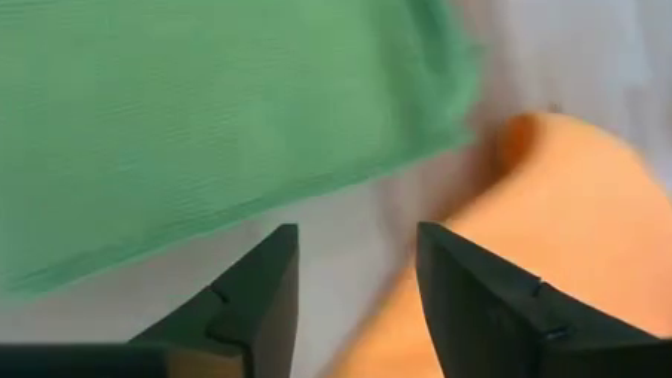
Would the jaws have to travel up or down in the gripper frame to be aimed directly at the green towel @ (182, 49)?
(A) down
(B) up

(B) up

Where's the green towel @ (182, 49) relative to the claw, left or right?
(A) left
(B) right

(A) left

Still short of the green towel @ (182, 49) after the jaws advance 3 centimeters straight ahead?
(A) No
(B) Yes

(B) Yes

